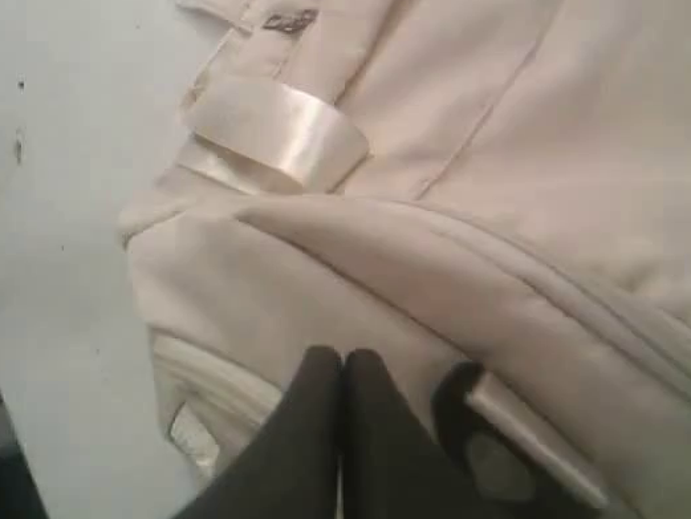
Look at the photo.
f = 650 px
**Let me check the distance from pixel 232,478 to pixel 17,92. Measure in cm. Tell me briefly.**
Pixel 232,478 and pixel 17,92 sit about 41.8 cm from each other.

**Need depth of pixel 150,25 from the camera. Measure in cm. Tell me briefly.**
The z-distance from the camera to pixel 150,25 is 41.7 cm.

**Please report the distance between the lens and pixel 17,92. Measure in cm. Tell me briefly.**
The camera depth at pixel 17,92 is 42.0 cm.

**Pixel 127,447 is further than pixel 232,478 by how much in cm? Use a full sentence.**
The depth gap between pixel 232,478 and the farther pixel 127,447 is 27.5 cm.

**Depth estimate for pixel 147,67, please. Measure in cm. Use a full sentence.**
Seen from the camera, pixel 147,67 lies at a depth of 40.9 cm.

